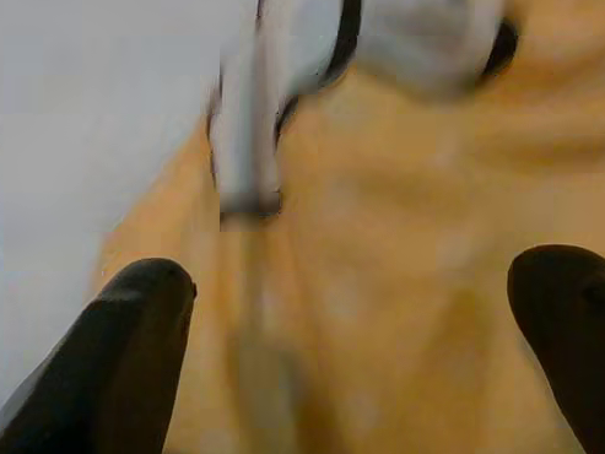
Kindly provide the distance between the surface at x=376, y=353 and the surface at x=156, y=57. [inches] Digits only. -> 5.8
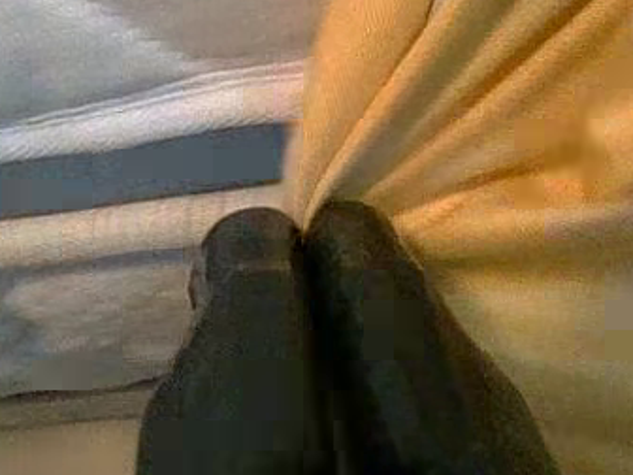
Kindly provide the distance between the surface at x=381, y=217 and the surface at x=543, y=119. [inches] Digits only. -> 0.9
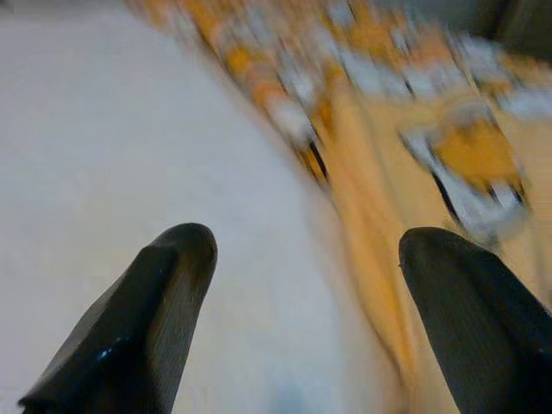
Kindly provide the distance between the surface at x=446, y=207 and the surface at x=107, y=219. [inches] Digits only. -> 11.2
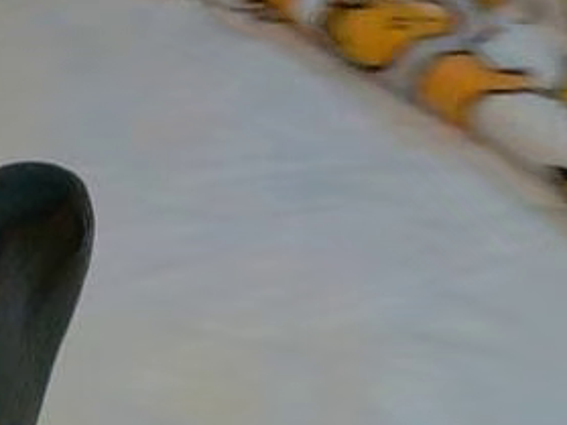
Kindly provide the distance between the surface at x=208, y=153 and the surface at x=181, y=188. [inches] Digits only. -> 1.7
